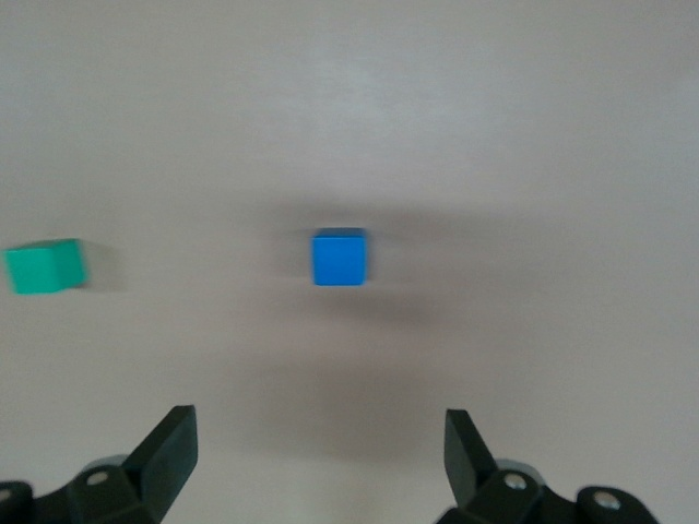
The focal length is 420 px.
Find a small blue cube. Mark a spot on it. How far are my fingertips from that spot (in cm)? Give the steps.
Where the fingertips would meet: at (324, 417), depth ≈ 16.4 cm
Small blue cube: at (339, 248), depth ≈ 40.8 cm
Forward = object depth - fingertip depth = 40.8 - 16.4 = 24.4 cm
Right of the fingertips ≈ -0.2 cm
Down from the fingertips ≈ -7.5 cm
Distance = √(forward² + right² + down²) = √(24.4² + (-0.2)² + (-7.5)²) = 25.5 cm
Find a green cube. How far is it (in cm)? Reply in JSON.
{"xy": [49, 266], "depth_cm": 42.8}
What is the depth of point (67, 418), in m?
0.532
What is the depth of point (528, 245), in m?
0.444
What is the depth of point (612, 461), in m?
0.504
